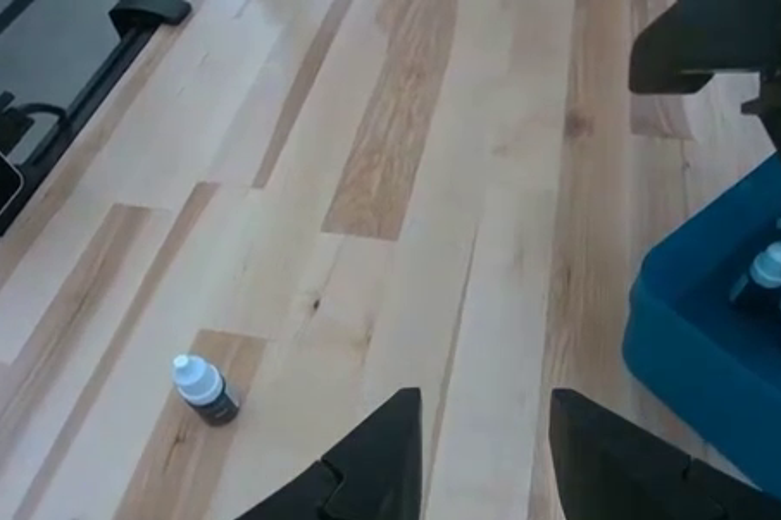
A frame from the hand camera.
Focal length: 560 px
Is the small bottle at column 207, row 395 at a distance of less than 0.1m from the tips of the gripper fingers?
no

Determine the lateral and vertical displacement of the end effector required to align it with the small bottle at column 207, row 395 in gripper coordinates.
left by 0.108m; down by 0.062m

